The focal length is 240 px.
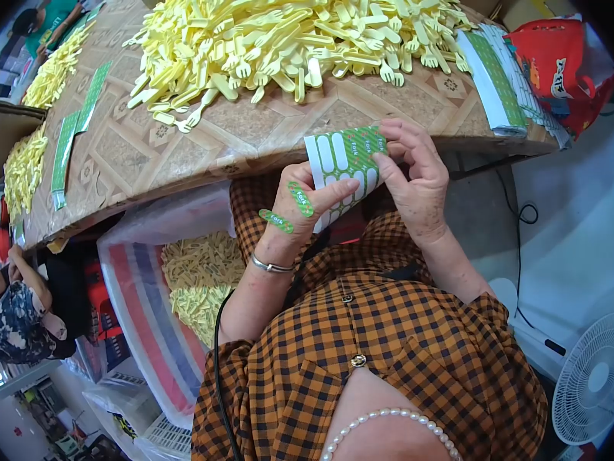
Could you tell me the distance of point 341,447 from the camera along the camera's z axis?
12.5 cm

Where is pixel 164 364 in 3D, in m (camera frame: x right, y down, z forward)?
(-0.583, 0.547, 0.732)

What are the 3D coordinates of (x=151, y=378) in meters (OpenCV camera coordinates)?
(-0.595, 0.559, 0.632)

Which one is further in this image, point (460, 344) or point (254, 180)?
point (254, 180)

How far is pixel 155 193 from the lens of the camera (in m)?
0.385

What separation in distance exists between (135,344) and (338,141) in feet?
3.098

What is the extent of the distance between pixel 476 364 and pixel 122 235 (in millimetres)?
935

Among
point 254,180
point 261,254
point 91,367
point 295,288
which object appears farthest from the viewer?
point 91,367

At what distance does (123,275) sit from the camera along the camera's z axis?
2.325 feet

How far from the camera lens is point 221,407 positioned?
0.589 ft

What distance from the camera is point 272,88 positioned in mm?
343

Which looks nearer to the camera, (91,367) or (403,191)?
(403,191)

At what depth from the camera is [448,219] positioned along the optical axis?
114.0cm

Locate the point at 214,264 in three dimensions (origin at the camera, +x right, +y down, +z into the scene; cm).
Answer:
(-40.8, 14.8, 98.6)

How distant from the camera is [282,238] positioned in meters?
0.271

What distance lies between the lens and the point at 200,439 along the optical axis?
14.6cm

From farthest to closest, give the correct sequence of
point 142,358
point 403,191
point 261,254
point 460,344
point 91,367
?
point 91,367, point 142,358, point 261,254, point 403,191, point 460,344

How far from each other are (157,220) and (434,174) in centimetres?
71.9

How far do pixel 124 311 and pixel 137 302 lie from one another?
0.318 ft

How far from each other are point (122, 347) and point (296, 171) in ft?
5.816

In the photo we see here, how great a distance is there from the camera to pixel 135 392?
93.7cm

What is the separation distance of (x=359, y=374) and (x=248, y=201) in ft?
1.344

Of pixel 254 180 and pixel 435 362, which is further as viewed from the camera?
pixel 254 180
